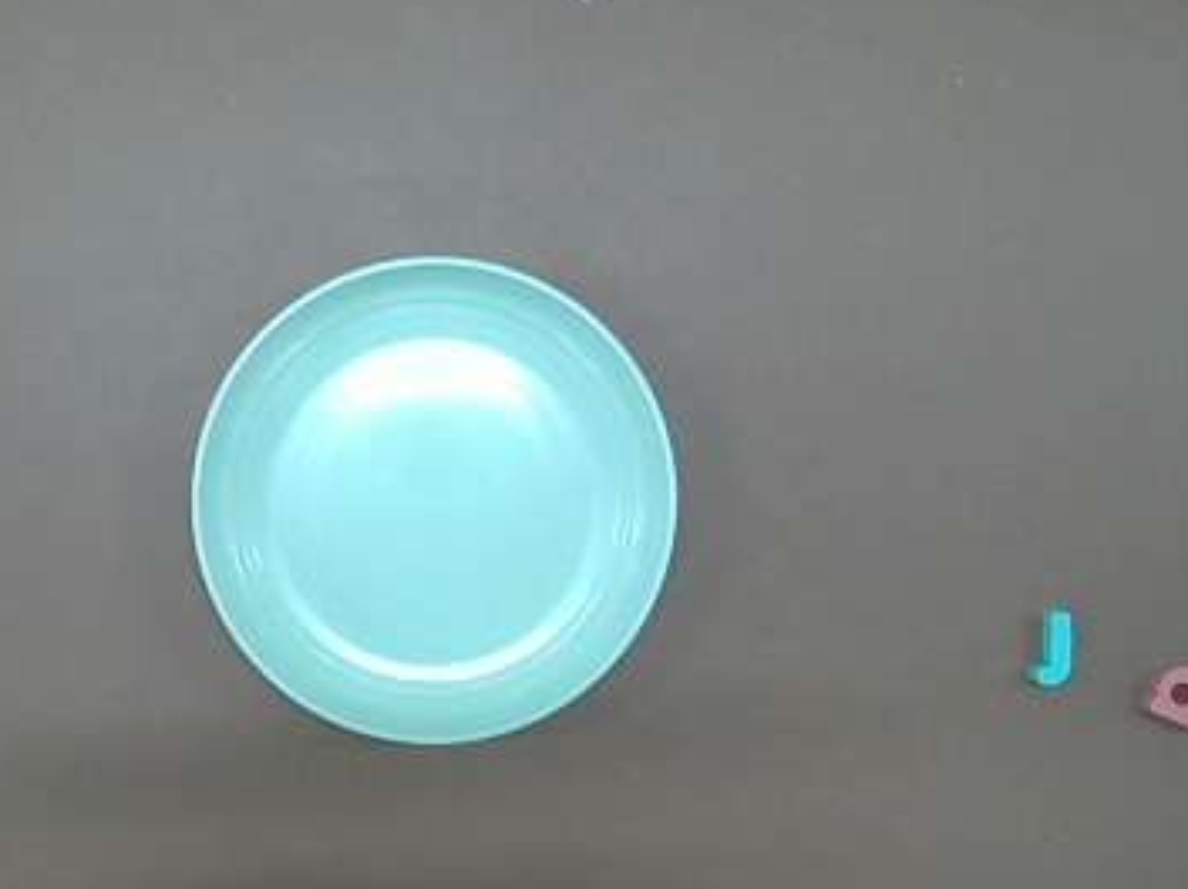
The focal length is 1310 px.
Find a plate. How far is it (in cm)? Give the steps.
Pixel: (439, 456)
Edge pixels: (434, 260), (434, 742)
Span in pixels = 742 - 260 = 482 px
Physical span ≈ 19.6 cm
Depth = focal length * physical span / span in pixels = 1310 * 19.6 / 482 = 53.3 cm
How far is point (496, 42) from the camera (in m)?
0.531
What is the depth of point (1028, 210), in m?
0.548
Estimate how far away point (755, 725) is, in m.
0.575
